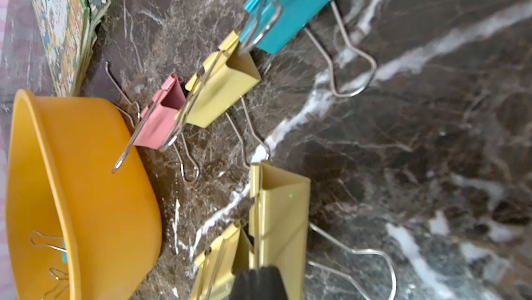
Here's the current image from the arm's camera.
Query: If the arm picks up objects in order from the right of the image to the left, which does it grab first, the yellow clip located at column 278, row 189 or the pink clip located at column 157, row 128?
Result: the yellow clip
Query: In a vertically flipped version of this photo, is the pink clip located at column 157, row 128 on the right or left?
Result: left
